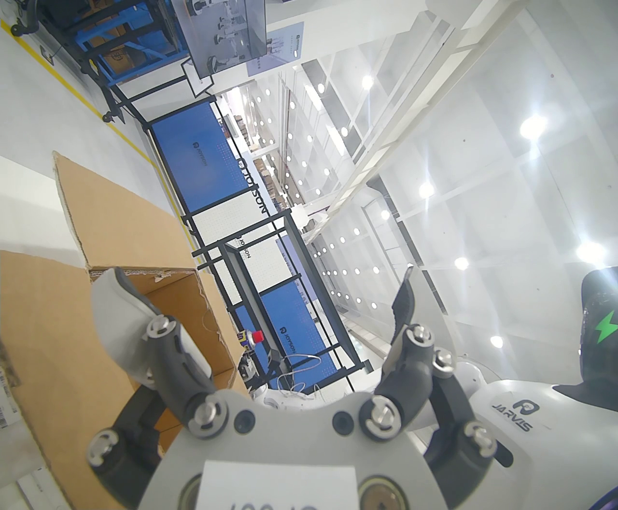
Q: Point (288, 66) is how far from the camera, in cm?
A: 332
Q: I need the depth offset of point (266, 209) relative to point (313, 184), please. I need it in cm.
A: -305
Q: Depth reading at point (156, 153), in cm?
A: 327
